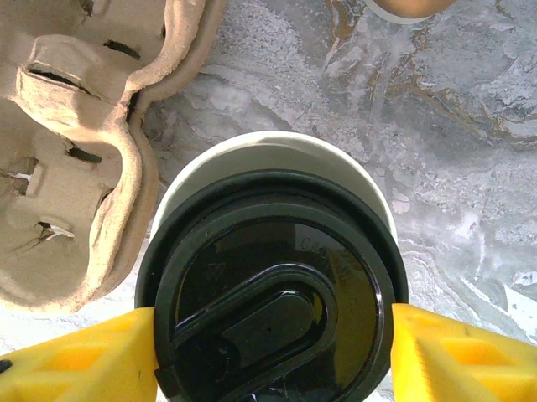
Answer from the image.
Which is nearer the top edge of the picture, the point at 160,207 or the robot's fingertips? The point at 160,207.
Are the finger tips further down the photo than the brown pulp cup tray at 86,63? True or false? True.
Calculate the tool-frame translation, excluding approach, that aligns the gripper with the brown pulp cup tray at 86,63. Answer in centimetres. 8.1 to the left / 6.6 up
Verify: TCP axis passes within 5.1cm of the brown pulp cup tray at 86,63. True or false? False.
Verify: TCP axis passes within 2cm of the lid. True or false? True.
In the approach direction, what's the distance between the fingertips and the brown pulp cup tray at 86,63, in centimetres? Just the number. 8.5
